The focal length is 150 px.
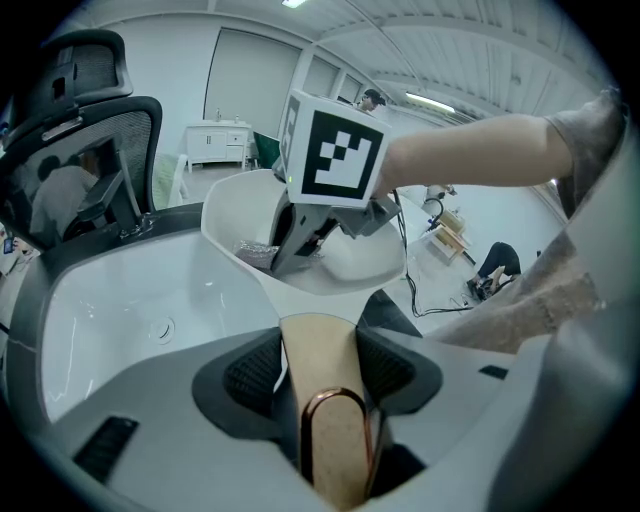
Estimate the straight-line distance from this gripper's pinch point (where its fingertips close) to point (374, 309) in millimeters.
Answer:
157

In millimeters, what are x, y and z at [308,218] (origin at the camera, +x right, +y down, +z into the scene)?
(-9, -32, 134)

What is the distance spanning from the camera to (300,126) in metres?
0.067

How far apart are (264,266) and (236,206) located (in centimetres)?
12.1

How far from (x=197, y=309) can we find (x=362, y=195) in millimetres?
253

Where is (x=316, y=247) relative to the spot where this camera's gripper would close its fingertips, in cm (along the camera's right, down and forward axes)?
(-1.0, -6.0, 5.5)

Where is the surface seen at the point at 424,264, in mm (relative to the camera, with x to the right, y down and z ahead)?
(1522, 158, 1900)

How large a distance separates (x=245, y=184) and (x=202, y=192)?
2037 mm

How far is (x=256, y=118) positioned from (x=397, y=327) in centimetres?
366.9

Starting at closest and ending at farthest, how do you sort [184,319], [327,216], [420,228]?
[327,216], [184,319], [420,228]

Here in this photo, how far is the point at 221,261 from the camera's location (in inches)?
8.98

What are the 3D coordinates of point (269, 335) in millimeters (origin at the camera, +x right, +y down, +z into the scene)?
(-33, 56, 92)

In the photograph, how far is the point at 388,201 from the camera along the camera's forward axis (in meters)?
0.172

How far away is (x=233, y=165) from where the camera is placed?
7.924 ft

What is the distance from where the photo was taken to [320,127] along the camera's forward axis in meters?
0.070

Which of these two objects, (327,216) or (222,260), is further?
(222,260)

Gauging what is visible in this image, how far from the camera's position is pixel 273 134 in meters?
2.672

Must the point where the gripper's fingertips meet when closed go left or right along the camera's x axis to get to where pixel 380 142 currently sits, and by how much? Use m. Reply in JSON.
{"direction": "right", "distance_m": 0.034}

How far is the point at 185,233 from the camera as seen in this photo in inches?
9.08

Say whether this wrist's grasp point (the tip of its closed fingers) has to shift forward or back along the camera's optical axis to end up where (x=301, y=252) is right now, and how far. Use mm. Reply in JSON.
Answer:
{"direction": "forward", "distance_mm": 53}

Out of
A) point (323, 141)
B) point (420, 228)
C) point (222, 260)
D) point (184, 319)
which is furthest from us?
point (420, 228)

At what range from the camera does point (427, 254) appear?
213.1 centimetres

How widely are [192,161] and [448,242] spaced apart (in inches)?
187.67

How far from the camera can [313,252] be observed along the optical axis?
170mm

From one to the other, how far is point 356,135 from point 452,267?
10.362ft

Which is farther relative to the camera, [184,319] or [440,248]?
[440,248]

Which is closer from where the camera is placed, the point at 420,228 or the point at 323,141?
the point at 323,141
